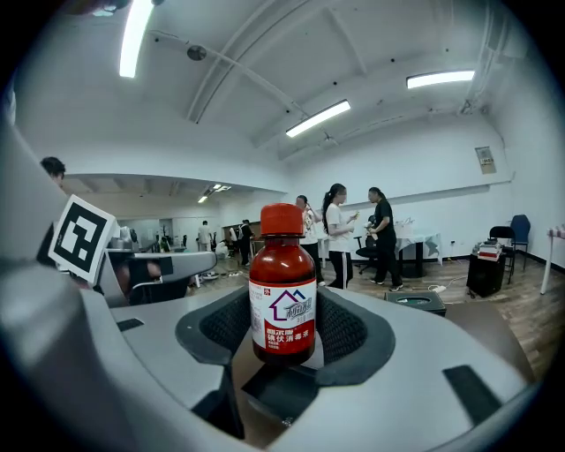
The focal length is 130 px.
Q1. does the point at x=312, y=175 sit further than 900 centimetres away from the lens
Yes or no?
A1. No

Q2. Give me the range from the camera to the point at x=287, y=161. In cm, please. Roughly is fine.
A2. 437 centimetres

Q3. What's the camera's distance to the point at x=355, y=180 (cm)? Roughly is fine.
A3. 318 centimetres

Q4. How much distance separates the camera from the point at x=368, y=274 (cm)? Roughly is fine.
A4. 243 centimetres

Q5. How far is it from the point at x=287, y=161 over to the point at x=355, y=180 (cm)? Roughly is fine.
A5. 233 centimetres

